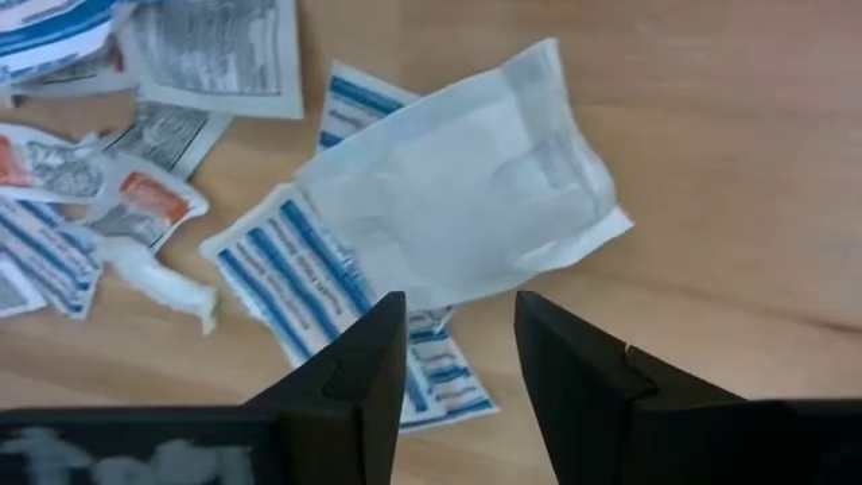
The horizontal direction the blue-striped knuckle bandage packet @ 294,278 must move in the image to reach the plain white packet @ 462,193 is right.
The vertical direction in the picture that takes the blue-striped knuckle bandage packet @ 294,278 to the plain white packet @ 462,193 is up.
